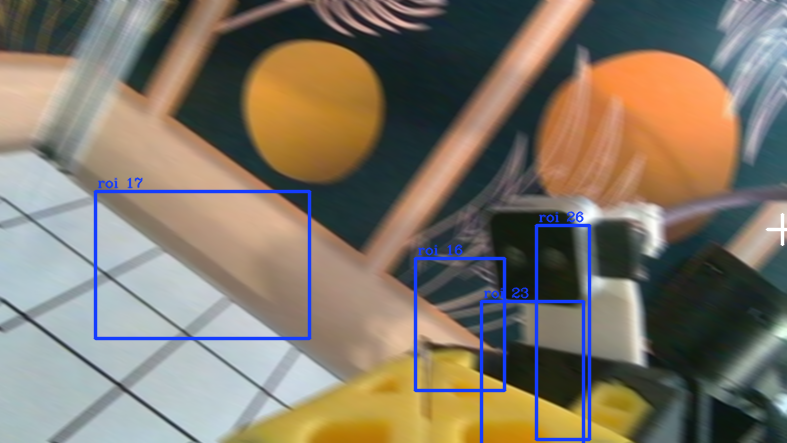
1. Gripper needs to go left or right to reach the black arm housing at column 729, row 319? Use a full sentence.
From the hand's current position, the black arm housing at column 729, row 319 is to the right.
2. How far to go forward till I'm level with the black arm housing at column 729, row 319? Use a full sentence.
To be level with the black arm housing at column 729, row 319, the gripper must still advance 4.8 inches.
